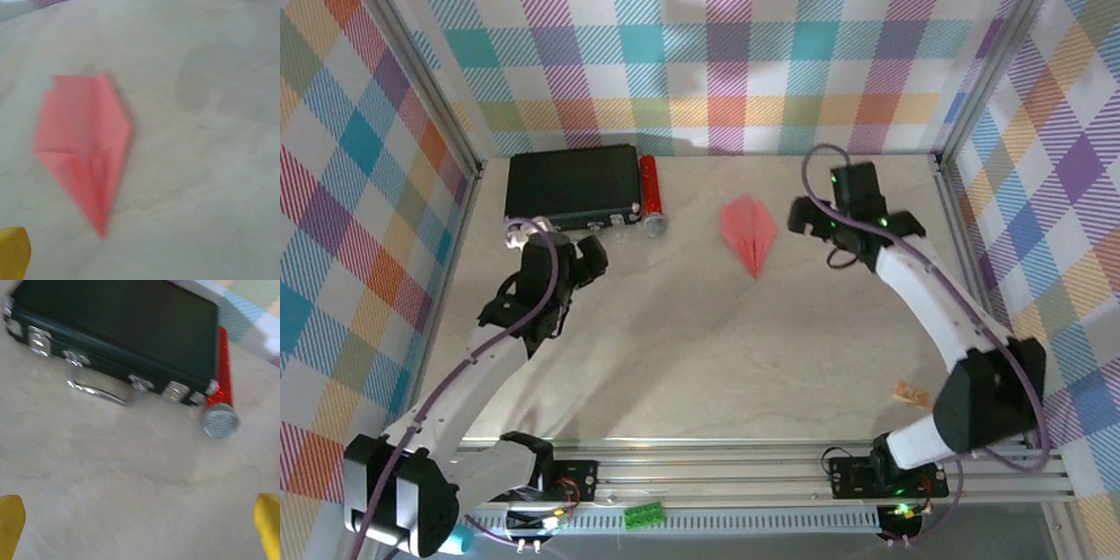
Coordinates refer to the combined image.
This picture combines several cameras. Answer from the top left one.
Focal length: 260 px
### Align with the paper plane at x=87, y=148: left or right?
left

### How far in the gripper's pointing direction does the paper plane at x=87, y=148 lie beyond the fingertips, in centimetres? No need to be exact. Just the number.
22

